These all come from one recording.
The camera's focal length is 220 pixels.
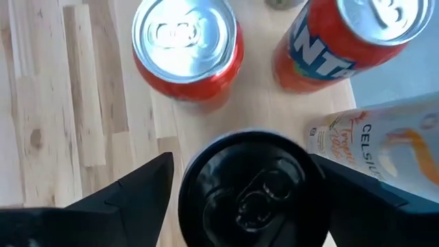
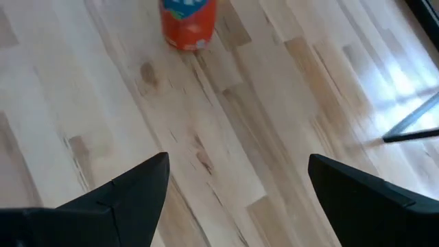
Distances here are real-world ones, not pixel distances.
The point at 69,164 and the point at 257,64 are 10.4 inches apart.
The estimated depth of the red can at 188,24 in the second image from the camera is 9.8 inches.
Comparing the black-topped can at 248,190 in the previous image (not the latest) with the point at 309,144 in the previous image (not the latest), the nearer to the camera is the black-topped can at 248,190 in the previous image (not the latest).
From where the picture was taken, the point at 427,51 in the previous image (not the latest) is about 43.0 inches away.
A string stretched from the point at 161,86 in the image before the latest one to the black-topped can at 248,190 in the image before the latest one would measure 2.9 inches.
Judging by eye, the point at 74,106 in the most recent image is 10.1 inches from the camera.
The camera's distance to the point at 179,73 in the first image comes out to 4.4 inches.
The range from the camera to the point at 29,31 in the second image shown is 10.3 inches.
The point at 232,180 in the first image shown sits 3.2 inches from the camera.
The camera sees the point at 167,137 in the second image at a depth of 10.6 inches.
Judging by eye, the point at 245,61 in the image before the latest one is 9.5 inches from the camera.
